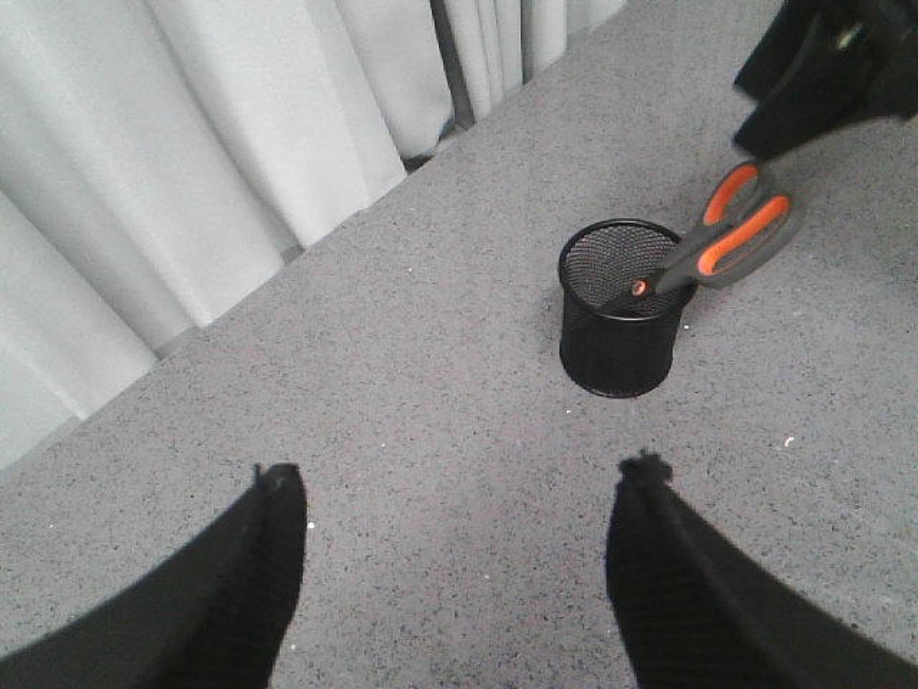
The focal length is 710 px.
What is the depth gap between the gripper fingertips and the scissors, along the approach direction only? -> 30 centimeters.
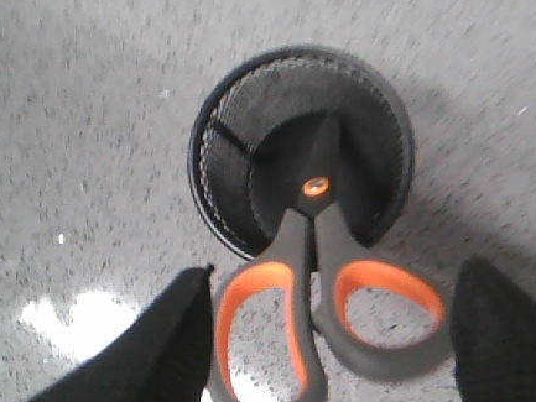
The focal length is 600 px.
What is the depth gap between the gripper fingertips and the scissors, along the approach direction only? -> 9 centimeters.
